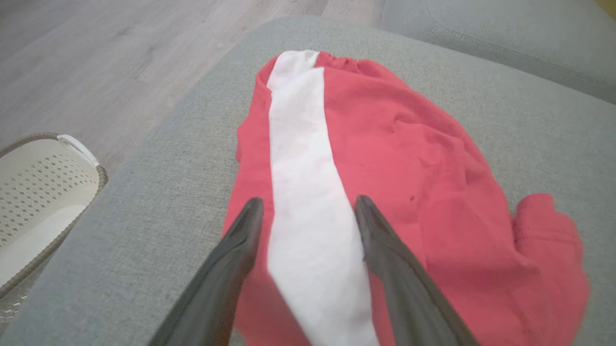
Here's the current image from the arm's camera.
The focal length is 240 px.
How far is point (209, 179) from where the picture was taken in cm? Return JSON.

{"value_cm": 15.9}

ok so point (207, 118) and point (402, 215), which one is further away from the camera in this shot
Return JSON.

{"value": "point (207, 118)"}

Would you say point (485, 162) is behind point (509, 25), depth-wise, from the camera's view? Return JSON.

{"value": false}

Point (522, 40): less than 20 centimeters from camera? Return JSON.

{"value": false}

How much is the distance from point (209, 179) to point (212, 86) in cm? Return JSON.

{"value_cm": 10.7}

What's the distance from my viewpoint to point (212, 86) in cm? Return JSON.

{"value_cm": 21.7}

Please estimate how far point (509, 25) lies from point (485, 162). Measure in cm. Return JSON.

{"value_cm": 42.9}

